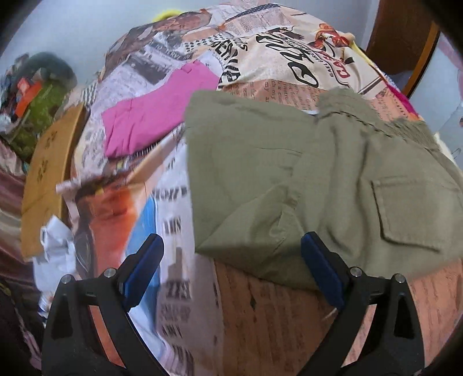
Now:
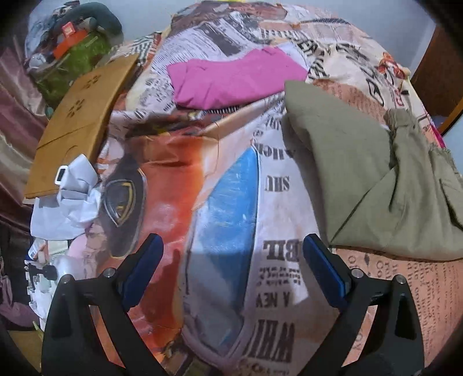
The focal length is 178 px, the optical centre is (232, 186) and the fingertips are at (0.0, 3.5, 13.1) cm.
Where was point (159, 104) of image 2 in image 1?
[94, 161]
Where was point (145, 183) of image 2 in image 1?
[93, 238]
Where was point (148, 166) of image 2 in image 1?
[94, 222]
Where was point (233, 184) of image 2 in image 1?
[141, 234]
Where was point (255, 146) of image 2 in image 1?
[153, 194]
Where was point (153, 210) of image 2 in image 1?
[102, 260]
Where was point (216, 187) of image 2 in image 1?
[131, 237]
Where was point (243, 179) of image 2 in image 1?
[147, 228]
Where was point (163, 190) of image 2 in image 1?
[106, 241]
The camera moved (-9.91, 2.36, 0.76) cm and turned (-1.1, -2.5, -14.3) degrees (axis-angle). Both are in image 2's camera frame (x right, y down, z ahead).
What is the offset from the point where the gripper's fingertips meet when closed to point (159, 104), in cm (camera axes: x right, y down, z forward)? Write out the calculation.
Match in image 1: (94, 161)
Lens distortion: too large to triangulate
Estimated depth ≈ 24.3 cm
Right of the camera ≈ -11.5 cm
Down from the camera ≈ -12.9 cm
Offset = (right, down, depth) - fingertips = (-11.5, -12.9, 24.3) - (0.0, 3.5, 13.1) = (-11.5, -16.4, 11.2) cm
If I closed now, would that point be between the fingertips? no
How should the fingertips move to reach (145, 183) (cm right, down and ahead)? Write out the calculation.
Match in image 1: (93, 238)
Lens distortion: too large to triangulate
Estimated depth ≈ 19.1 cm
Right of the camera ≈ -10.2 cm
Down from the camera ≈ -0.4 cm
Offset = (right, down, depth) - fingertips = (-10.2, -0.4, 19.1) - (0.0, 3.5, 13.1) = (-10.2, -3.9, 6.0) cm
If I closed now, would that point be between the fingertips? no
